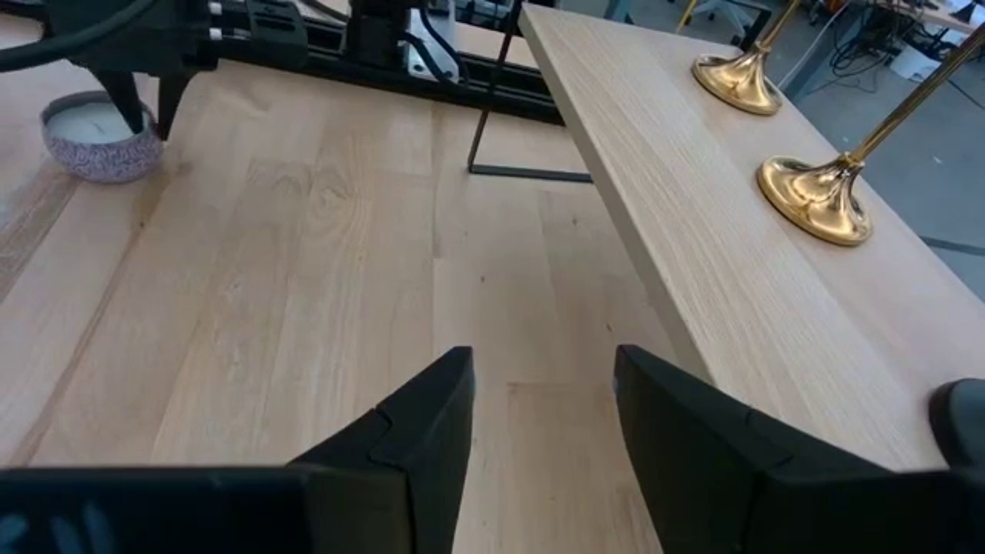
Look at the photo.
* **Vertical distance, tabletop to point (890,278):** 5.8 inches.
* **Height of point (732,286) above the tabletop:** 5.8 inches.
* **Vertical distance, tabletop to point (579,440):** 0.0 inches.
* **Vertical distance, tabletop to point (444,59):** 1.0 inches.
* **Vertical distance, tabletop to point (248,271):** 0.0 inches.
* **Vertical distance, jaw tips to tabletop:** 7.3 inches.
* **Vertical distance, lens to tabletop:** 10.9 inches.
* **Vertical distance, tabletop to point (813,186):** 6.3 inches.
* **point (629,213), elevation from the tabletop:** 5.7 inches.
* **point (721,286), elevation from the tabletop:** 5.8 inches.
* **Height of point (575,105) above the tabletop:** 5.7 inches.
